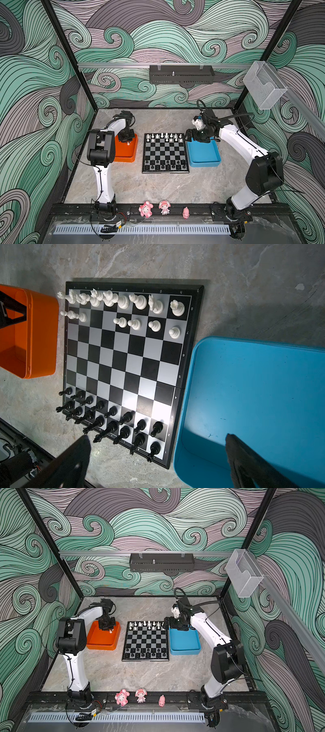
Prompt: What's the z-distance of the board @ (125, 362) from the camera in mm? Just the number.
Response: 247

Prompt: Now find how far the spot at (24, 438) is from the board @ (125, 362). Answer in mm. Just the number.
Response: 489

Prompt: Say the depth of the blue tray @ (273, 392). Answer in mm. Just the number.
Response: 189

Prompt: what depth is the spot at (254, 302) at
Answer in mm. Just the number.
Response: 186

